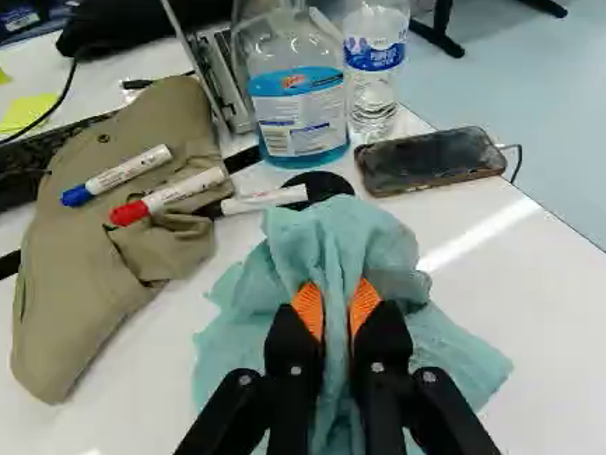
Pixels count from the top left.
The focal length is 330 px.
Prompt: Give me the width of the khaki cap, please. (in meters)
Response: Approximately 0.286 m.

Prompt: Roughly how far is the khaki cap from the spray bottle in the actual scene? (in meters)
Response: Approximately 0.264 m.

Prompt: Tell me: the phone or the spray bottle, which is nearer the camera?
Response: The spray bottle.

Prompt: How far from the camera would you say the white table is? (in meters)
Response: Approximately 0.222 m.

